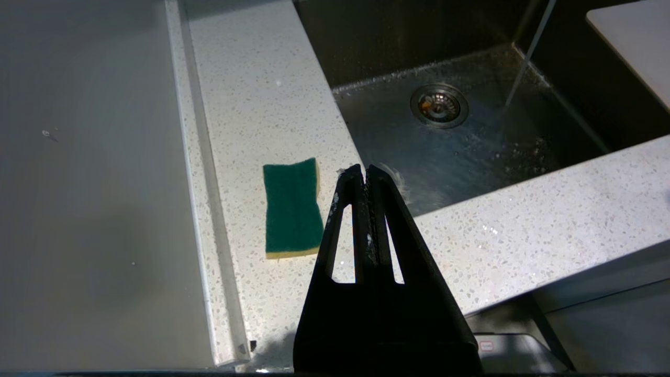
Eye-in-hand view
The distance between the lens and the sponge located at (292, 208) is 338 millimeters.
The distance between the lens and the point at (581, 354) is 917 millimeters.
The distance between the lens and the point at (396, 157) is 641 millimeters.
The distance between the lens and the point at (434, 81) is 732 millimeters.
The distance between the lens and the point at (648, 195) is 359 millimeters.
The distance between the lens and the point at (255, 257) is 324 millimeters.
